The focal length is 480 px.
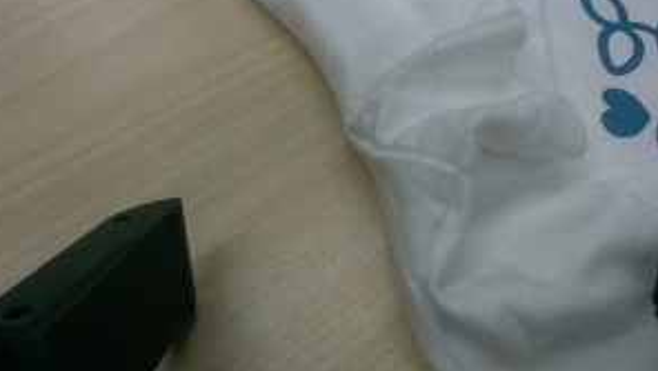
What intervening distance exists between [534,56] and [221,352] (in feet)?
0.33

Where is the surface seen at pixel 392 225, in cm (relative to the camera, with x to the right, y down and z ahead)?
(1.3, 0.8, 9.5)

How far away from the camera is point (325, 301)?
3.90 inches

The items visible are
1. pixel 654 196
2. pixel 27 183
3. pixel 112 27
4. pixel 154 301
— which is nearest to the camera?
pixel 154 301

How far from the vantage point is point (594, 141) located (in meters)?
0.10

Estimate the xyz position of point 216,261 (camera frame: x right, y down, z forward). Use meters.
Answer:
(-0.023, 0.016, 0.106)

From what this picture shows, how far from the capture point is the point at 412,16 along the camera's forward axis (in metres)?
0.12

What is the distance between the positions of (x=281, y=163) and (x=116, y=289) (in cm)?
5.4

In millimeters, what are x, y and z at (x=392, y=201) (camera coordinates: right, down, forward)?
(13, 3, 94)

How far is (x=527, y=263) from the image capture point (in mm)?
92

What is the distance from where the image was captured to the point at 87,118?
0.13 m

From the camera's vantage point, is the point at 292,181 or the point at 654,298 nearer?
the point at 654,298

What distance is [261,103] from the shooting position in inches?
4.88

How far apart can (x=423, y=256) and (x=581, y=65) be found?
7.0 cm

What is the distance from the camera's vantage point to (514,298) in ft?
0.29

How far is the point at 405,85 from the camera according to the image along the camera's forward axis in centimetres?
9.9

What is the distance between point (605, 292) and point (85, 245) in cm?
9.2

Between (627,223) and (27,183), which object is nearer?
(627,223)

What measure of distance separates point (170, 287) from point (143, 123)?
0.189 ft

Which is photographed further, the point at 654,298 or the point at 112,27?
the point at 112,27

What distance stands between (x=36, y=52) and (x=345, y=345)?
11.4 centimetres

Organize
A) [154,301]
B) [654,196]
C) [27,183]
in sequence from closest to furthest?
[154,301] < [654,196] < [27,183]

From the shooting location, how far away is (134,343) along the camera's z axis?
7.2 centimetres
